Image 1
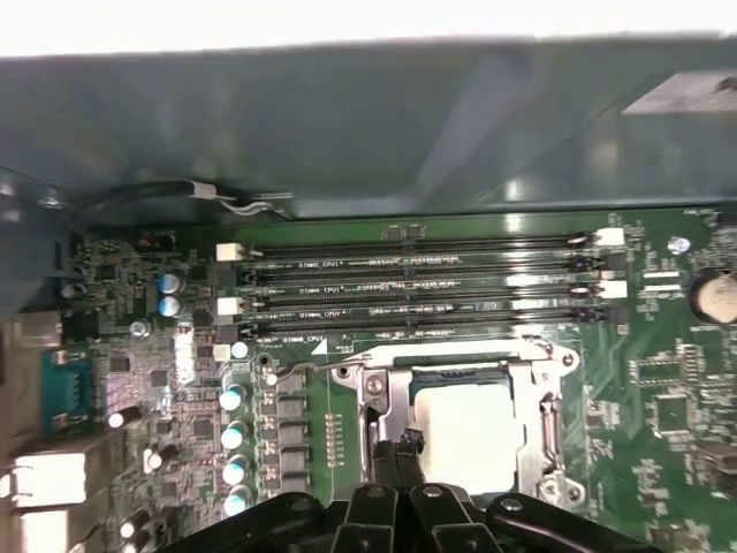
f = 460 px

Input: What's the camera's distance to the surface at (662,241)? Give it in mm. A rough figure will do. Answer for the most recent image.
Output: 198 millimeters
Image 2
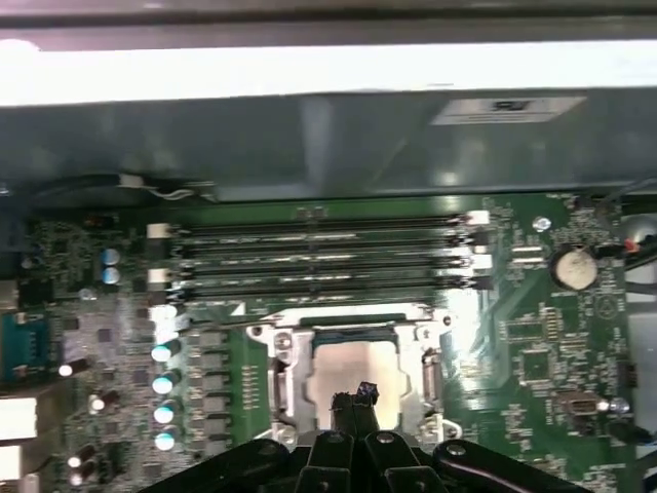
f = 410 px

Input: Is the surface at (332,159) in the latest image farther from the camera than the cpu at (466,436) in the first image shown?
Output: no
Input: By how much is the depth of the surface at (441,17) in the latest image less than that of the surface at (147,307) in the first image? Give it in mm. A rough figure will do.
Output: 133 millimeters
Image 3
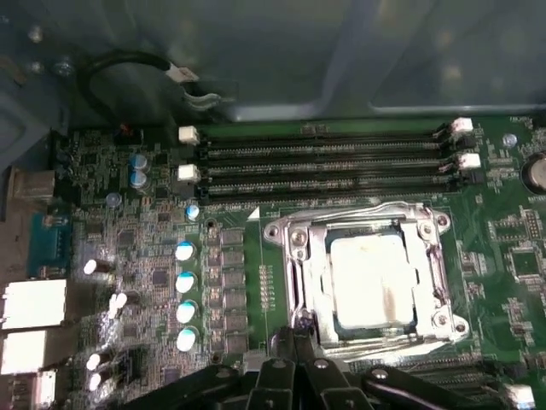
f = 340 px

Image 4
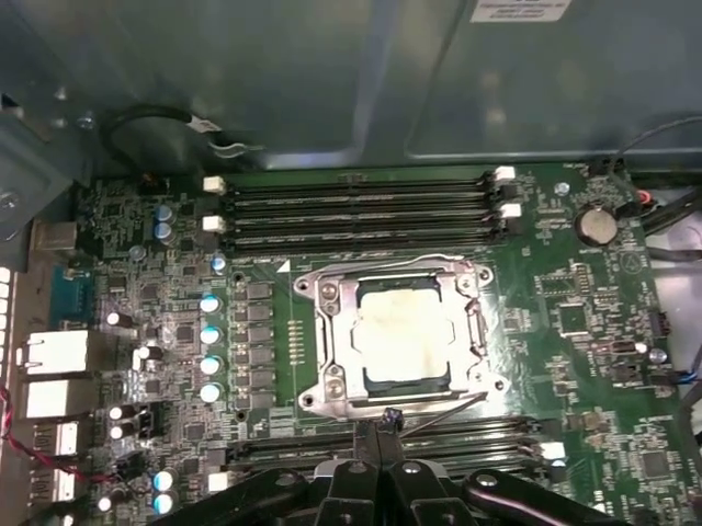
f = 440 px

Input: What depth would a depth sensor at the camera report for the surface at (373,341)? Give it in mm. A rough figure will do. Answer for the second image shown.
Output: 198 millimeters
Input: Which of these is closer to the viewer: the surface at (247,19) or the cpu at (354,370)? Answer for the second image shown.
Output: the surface at (247,19)
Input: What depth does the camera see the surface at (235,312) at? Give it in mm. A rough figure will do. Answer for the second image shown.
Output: 203 millimeters
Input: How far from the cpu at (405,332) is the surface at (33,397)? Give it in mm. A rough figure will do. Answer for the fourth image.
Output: 162 millimeters
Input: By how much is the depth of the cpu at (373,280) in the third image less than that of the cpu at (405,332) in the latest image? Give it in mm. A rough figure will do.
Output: 42 millimeters
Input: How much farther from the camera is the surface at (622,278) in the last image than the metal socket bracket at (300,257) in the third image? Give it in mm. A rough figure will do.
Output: 62 millimeters
